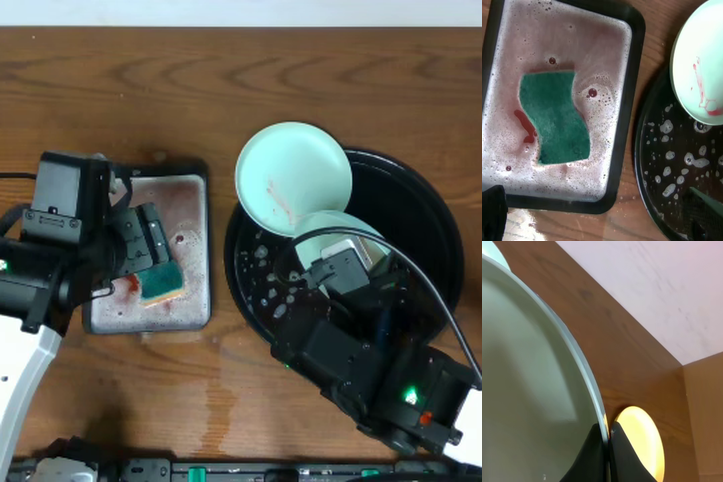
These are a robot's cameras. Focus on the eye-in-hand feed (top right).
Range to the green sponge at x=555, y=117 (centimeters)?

26.6

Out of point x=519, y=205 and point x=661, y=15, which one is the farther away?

point x=661, y=15

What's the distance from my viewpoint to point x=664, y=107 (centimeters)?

33.0

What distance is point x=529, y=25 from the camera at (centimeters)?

27.3

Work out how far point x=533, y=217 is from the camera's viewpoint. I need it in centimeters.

28.7

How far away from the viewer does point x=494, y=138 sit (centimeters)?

26.5

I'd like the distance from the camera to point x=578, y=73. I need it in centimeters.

29.3

